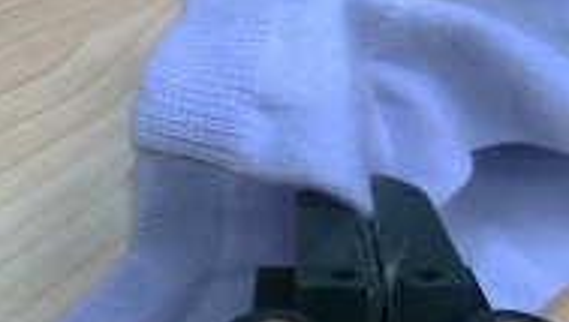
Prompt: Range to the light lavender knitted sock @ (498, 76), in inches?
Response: 5.1 in

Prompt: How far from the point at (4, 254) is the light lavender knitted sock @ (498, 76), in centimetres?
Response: 10.6 cm

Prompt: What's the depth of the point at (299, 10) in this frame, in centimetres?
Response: 10.6 cm

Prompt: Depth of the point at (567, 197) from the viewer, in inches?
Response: 6.4 in

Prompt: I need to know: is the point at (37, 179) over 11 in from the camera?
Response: nope

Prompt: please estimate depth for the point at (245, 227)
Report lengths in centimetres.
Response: 11.3 cm

